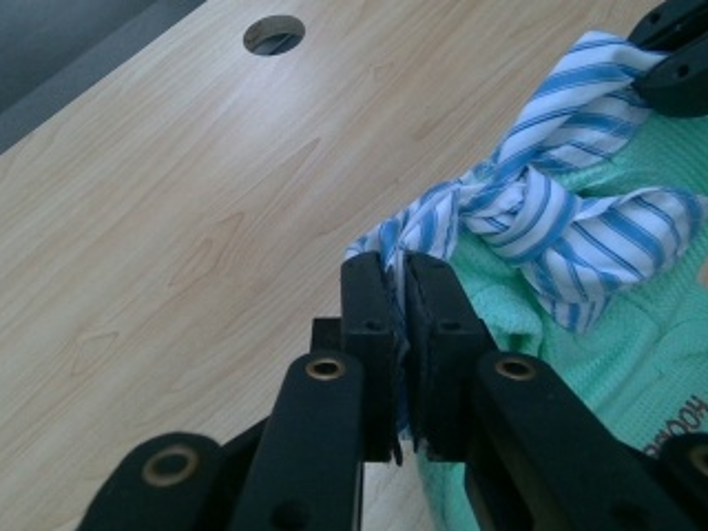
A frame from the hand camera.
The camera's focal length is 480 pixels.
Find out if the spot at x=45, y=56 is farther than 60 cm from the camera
yes
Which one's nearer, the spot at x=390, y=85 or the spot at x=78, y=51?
the spot at x=390, y=85
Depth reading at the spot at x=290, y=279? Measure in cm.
26.7 cm
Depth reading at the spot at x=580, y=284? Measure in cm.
11.7 cm
